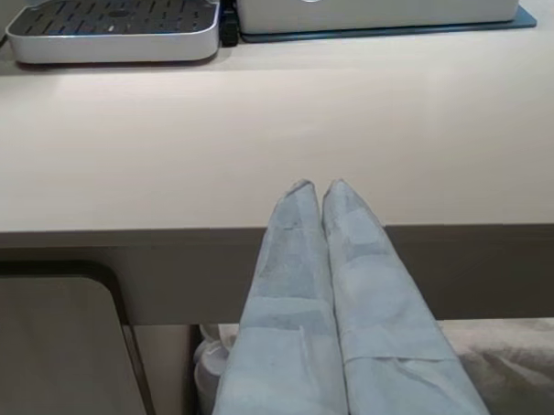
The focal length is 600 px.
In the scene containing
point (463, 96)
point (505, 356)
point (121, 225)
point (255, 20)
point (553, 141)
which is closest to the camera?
point (121, 225)

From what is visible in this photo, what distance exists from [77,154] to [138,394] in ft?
0.65

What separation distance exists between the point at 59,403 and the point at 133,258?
0.598 ft

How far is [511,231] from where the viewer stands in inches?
14.70

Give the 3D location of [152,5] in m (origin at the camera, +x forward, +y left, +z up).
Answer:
(0.579, 0.120, 0.193)

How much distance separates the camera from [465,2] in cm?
58.1

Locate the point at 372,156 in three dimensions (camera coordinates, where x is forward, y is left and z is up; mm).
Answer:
(428, -67, 36)

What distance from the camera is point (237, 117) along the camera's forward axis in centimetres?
47.0

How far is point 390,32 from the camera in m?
0.59

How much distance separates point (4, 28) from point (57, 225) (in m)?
0.30

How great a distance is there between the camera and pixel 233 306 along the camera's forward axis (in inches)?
16.43

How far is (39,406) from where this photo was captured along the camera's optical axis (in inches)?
19.15

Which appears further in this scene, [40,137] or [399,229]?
[40,137]

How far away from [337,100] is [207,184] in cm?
14.6

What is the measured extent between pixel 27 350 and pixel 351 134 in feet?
0.95

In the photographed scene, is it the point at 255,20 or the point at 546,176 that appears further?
the point at 255,20

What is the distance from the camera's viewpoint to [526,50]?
558 mm

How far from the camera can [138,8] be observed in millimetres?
574

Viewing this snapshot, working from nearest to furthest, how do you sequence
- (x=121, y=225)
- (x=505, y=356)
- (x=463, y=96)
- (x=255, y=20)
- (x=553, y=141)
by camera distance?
(x=121, y=225) < (x=553, y=141) < (x=463, y=96) < (x=255, y=20) < (x=505, y=356)

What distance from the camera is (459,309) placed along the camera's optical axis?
422mm

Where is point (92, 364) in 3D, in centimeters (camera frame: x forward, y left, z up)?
(44.7, 14.1, -12.0)

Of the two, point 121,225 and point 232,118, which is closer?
point 121,225

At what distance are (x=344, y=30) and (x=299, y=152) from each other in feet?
0.69
